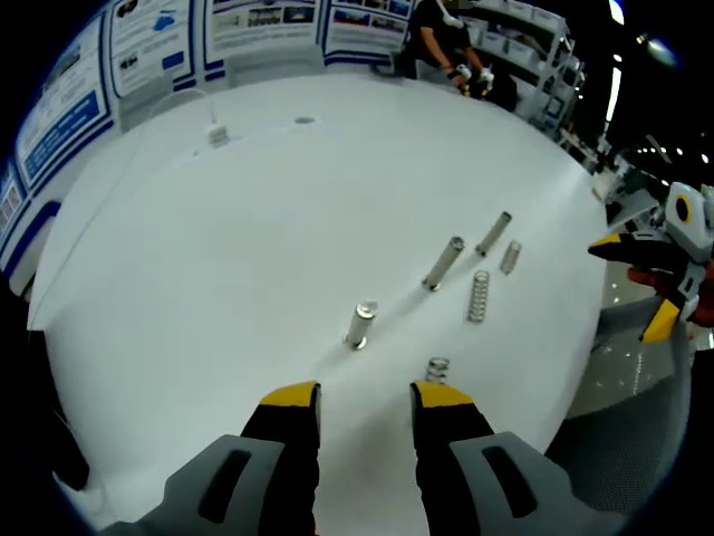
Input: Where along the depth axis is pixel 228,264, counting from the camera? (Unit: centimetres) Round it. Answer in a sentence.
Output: From where the picture was taken, pixel 228,264 is about 19 centimetres away.
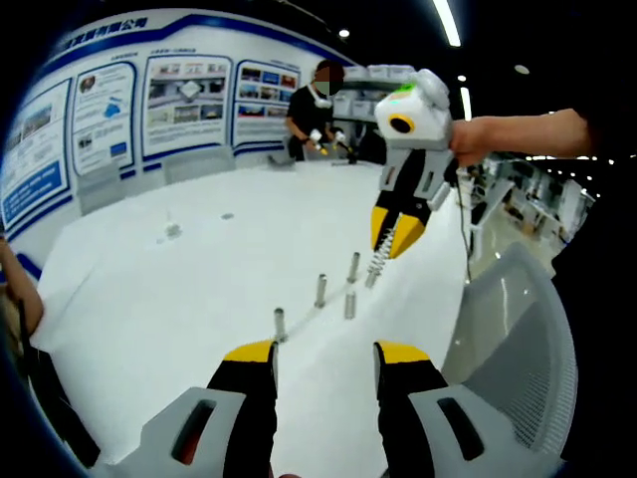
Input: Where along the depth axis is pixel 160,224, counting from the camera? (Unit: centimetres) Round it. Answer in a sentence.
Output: From where the picture was taken, pixel 160,224 is about 48 centimetres away.
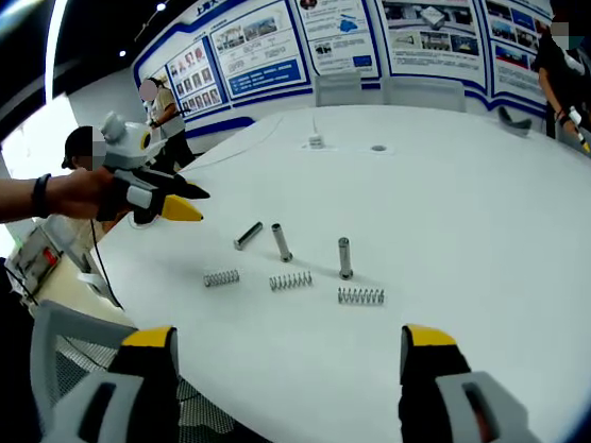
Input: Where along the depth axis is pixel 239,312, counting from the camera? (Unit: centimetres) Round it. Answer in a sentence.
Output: From where the picture was taken, pixel 239,312 is about 25 centimetres away.
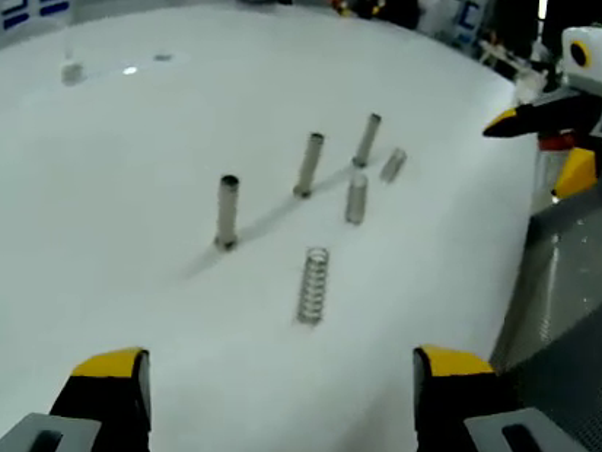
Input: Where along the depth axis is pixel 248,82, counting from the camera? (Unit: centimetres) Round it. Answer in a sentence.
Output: From where the picture was taken, pixel 248,82 is about 41 centimetres away.
